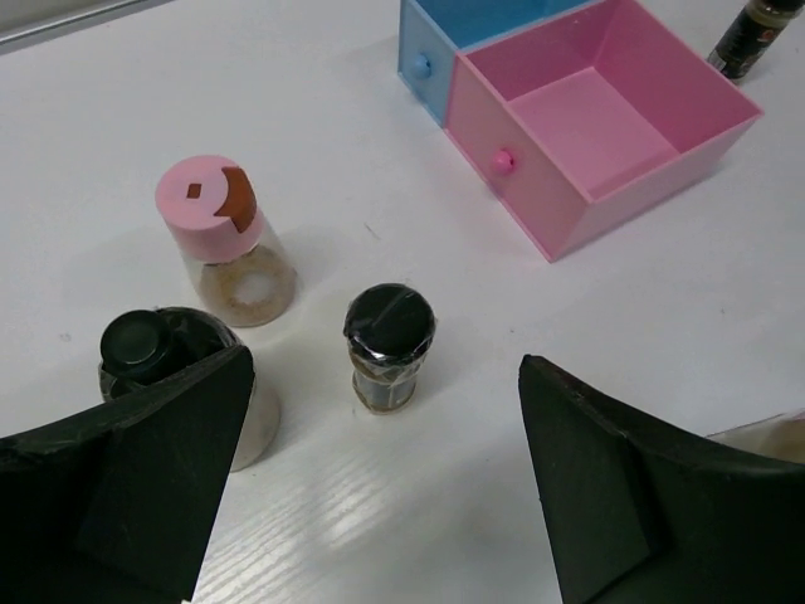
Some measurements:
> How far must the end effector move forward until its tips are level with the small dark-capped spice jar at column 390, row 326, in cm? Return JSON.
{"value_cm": 5.2}
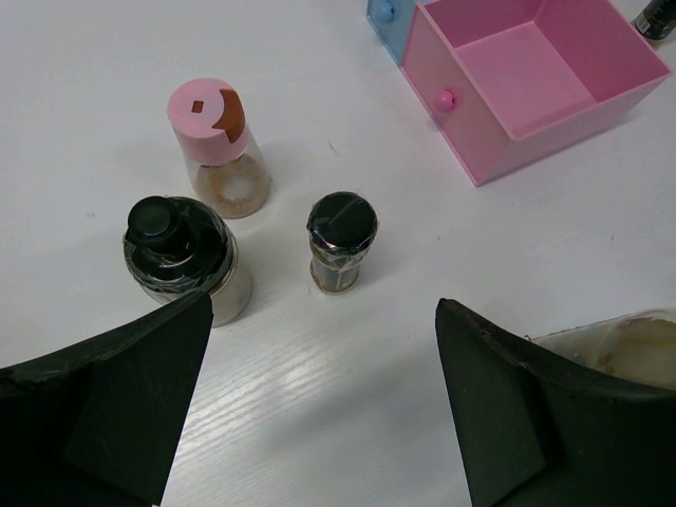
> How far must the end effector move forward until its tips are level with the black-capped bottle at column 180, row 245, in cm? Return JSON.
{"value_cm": 5.8}
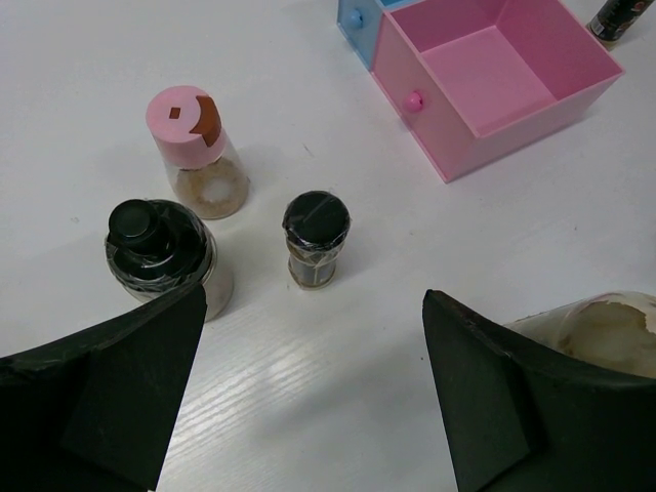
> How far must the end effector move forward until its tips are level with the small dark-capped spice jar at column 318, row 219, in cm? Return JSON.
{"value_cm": 8.9}
